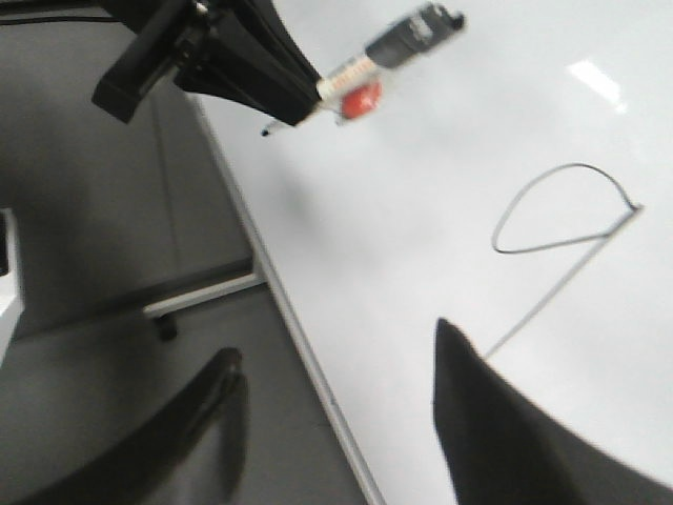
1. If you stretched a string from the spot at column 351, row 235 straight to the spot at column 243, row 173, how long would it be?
The distance is about 229 mm.
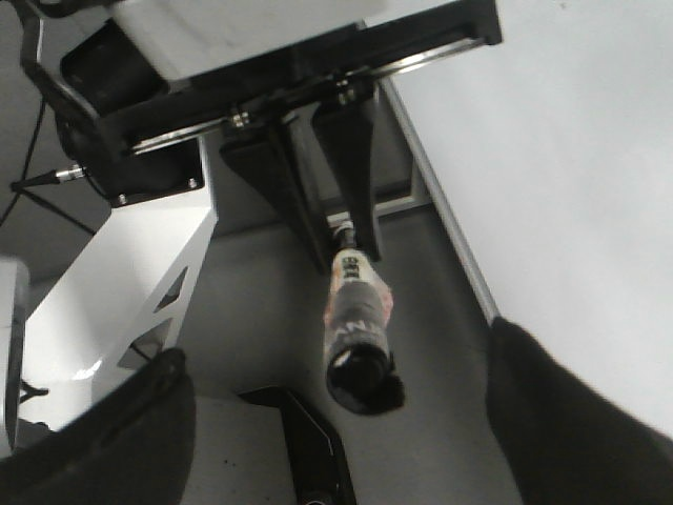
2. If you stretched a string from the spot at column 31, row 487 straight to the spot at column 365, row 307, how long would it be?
The distance is about 112 mm.
